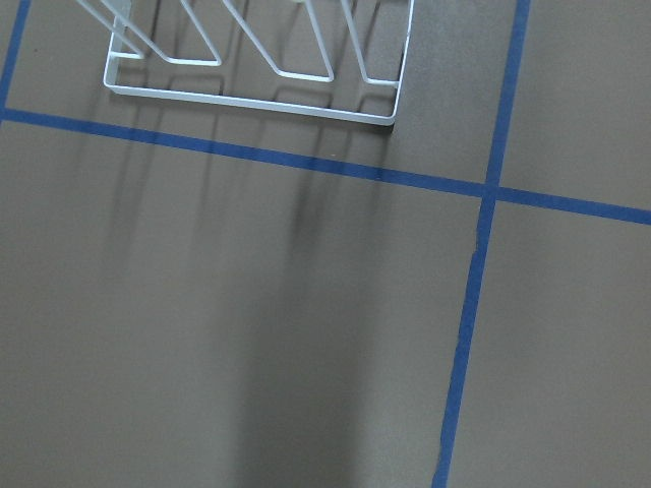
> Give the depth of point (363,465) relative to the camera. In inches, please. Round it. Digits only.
13
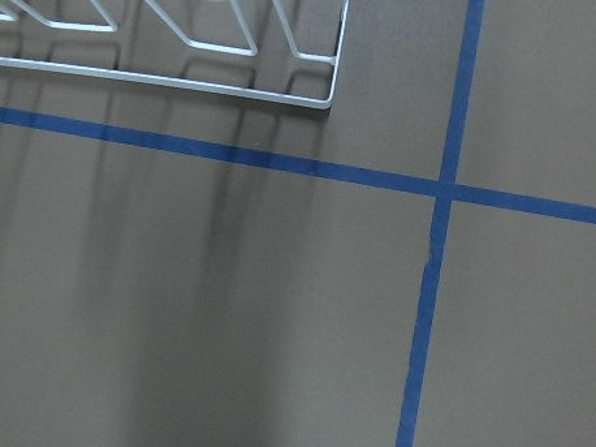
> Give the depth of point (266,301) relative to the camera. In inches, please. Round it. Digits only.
14
